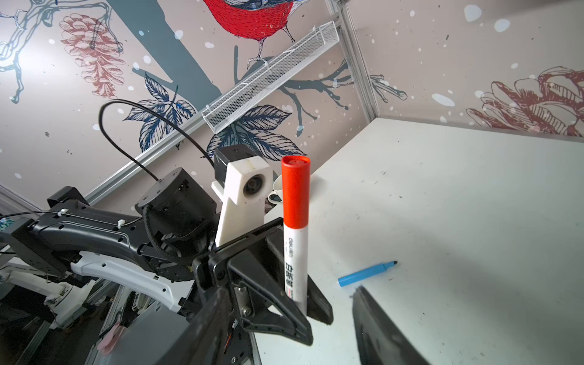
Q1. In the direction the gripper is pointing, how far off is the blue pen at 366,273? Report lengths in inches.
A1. About 8.8 inches.

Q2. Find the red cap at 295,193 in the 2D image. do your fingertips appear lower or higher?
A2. The fingertips are lower in the 2D image.

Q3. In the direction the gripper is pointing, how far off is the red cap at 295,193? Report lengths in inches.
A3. About 1.4 inches.

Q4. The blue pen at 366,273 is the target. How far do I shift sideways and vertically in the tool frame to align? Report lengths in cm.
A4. Move 14.7 centimetres to the right and 24.4 centimetres down.

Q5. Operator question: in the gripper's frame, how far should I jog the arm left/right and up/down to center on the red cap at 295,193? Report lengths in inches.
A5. The sideways and vertical offset from the gripper's axis to the red cap at 295,193 is 0.1 inches to the right and 1.3 inches up.

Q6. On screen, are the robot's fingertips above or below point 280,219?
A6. In the picture, the robot's fingertips are below point 280,219.

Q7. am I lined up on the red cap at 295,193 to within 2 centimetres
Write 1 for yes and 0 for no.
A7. 0

